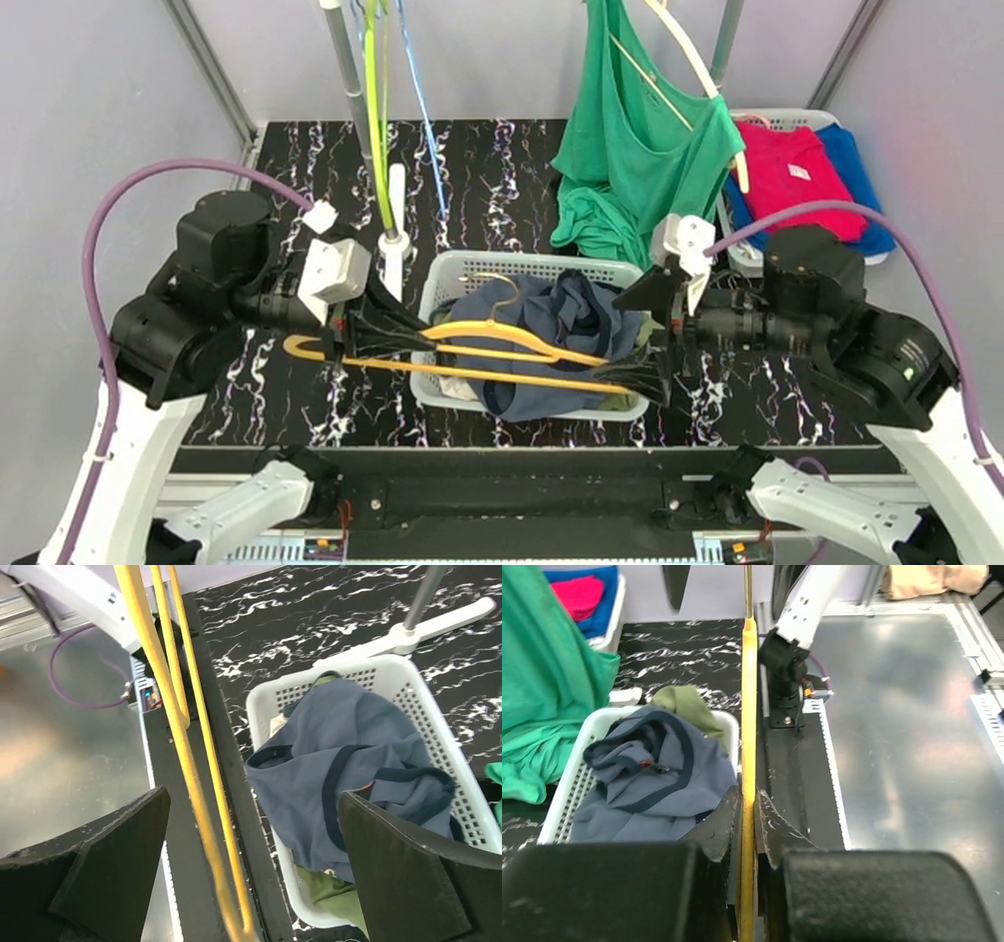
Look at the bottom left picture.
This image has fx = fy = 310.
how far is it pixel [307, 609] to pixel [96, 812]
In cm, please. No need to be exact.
Around 59 centimetres.

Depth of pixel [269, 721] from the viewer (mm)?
About 504 millimetres.

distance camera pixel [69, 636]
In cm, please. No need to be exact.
Maybe 72 centimetres.

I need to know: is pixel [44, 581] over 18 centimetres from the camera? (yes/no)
yes

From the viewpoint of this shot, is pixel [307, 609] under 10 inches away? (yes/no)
no

